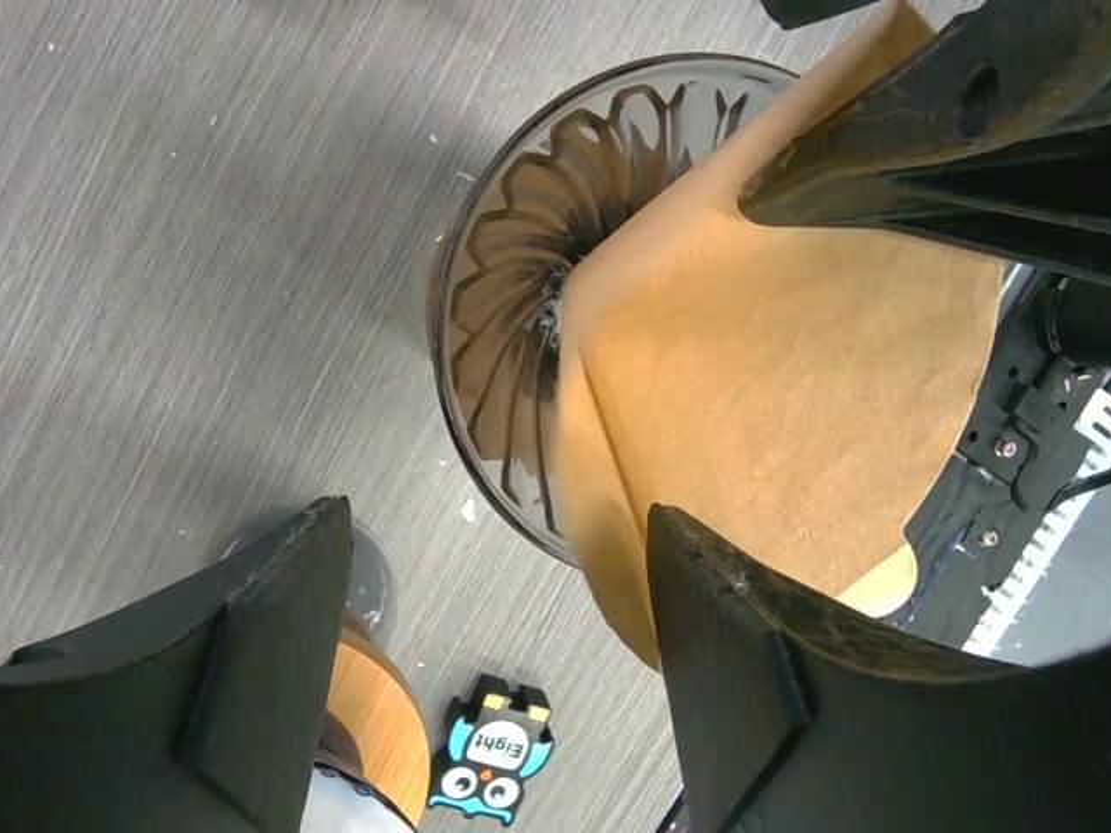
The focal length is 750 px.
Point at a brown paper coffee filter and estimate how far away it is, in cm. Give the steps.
Pixel: (776, 347)
Edge pixels: (561, 385), (1000, 281)
Span in the image = √((1000 − 561)² + (385 − 281)²) = 451 px
Real span ≈ 8.6 cm
Depth = focal length × real span / span in the image = 750 × 8.6 / 451 = 14.3 cm
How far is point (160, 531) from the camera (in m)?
0.339
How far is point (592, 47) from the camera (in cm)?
33.3
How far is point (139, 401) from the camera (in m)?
0.326
